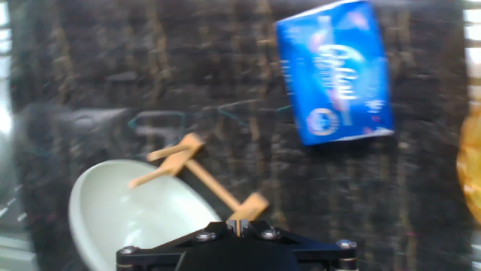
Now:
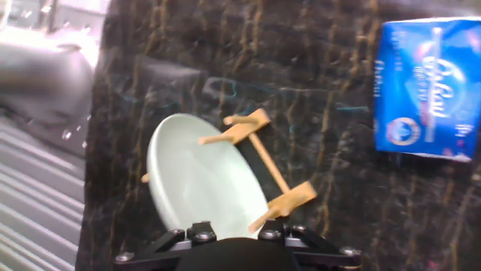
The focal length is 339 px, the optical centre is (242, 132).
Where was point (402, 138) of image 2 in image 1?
[323, 128]
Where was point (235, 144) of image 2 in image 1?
[176, 175]
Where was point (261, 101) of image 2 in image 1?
[189, 125]
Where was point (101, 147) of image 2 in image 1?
[40, 215]
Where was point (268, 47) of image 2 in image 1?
[181, 71]
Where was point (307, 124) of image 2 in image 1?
[238, 137]
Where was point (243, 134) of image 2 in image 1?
[180, 163]
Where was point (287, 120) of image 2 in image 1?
[218, 138]
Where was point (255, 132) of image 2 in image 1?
[191, 158]
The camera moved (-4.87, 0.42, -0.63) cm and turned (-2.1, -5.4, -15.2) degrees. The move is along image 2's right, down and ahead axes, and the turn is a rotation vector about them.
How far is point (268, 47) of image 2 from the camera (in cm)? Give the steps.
Match in image 1: (181, 71)
Lens distortion: small
Without the rotation = (181, 71) rotated by (2.1, 5.4, 15.2) degrees = (232, 49)
Parallax in x = 232 - 268 = -36 px
Pixels from centre = 232 - 242 = -10 px
Depth = (focal length * move right - pixels from centre * move ahead) / parallax = (339 * (-4.87) - (-10) * (-0.63)) / (-36) = (-1650.93 - 6.3) / (-36) = -1657.23 / (-36) = 46.0 cm
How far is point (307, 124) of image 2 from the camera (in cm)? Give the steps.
Match in image 1: (238, 137)
Lens distortion: small
Without the rotation = (238, 137) rotated by (2.1, 5.4, 15.2) degrees = (270, 128)
Parallax in x = 270 - 307 = -37 px
Pixels from centre = 270 - 242 = 28 px
Depth = (focal length * move right - pixels from centre * move ahead) / parallax = (339 * (-4.87) - 28 * (-0.63)) / (-37) = (-1650.93 - (-17.64)) / (-37) = -1633.29 / (-37) = 44.1 cm
